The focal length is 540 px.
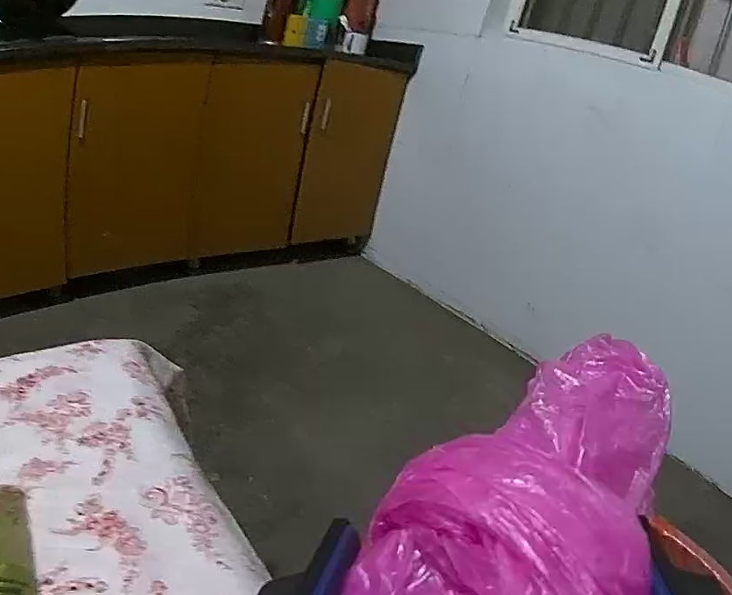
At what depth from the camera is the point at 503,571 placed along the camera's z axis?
3.15 inches

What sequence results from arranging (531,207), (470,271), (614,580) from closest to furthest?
(614,580) < (531,207) < (470,271)

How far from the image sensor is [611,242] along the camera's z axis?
1.358 m

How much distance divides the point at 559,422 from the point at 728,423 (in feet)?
4.395

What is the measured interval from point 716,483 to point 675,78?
1.108m

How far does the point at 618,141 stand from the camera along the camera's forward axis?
131.7 centimetres

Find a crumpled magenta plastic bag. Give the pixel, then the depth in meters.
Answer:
(504, 580), 0.079 meters

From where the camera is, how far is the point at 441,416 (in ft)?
4.222

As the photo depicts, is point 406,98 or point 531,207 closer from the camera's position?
point 531,207

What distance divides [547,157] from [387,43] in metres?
0.894

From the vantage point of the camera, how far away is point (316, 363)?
4.651 ft

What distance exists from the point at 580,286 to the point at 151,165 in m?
1.328

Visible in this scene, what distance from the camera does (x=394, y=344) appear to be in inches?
62.04

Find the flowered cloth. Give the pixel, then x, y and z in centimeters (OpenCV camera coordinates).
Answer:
(84, 431), at (-20.0, 8.0, 32.9)

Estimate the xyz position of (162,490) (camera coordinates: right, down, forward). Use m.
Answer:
(-0.129, 0.109, 0.297)

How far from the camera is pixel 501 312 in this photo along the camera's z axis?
1695mm

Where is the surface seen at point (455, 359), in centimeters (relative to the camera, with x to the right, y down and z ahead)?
(26.5, 18.2, 156.4)

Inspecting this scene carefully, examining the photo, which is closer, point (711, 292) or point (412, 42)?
point (711, 292)

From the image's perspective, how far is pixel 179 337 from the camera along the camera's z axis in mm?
1436
